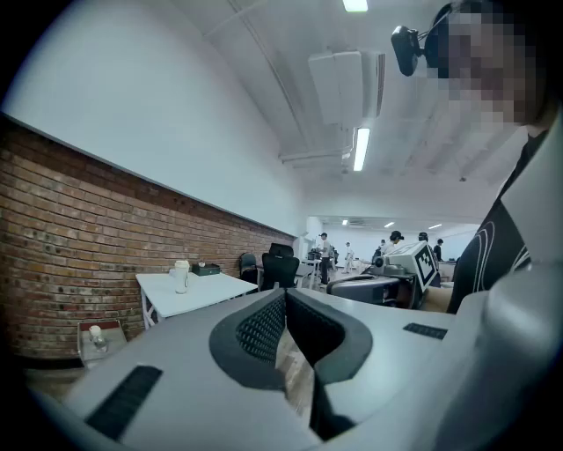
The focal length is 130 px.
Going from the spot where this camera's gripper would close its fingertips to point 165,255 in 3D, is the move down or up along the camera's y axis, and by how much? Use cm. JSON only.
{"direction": "down", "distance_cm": 19.9}

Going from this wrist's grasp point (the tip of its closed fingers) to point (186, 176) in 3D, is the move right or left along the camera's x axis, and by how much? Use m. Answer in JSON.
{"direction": "left", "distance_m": 0.761}

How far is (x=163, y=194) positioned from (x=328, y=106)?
195.2 centimetres

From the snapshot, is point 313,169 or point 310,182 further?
point 310,182

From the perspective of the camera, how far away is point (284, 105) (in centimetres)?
158.8

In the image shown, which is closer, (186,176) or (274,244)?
(186,176)

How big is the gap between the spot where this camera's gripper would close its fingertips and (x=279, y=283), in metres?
1.73

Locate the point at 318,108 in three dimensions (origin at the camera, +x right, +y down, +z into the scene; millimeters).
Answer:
(553, -1760, 1601)

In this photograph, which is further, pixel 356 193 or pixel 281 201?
pixel 356 193

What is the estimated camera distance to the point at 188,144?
84.1 cm

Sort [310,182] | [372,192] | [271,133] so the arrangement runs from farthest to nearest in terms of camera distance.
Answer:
[310,182] > [372,192] > [271,133]

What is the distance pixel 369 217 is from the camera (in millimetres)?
3190

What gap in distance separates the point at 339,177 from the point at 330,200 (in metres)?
0.69

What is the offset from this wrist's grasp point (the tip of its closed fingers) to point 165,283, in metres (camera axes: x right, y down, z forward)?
(-0.799, 0.344, 0.579)

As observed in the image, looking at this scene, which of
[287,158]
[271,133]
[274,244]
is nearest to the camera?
[274,244]

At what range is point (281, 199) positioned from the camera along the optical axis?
8.313 feet

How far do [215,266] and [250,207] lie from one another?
83.4 cm

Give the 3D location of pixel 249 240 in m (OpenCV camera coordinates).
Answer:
(-0.487, 0.238, 1.921)

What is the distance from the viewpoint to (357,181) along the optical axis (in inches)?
129.68

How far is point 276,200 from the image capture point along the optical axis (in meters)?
2.36

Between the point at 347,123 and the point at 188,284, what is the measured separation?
2483mm

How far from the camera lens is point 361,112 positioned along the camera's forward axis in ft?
3.98

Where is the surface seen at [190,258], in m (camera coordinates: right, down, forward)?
(-0.854, 0.314, 1.075)

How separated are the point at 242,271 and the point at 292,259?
0.68 meters

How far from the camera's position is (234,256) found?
163.6 cm

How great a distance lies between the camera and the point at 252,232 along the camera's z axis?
200.1 cm

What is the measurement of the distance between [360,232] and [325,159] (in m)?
3.33
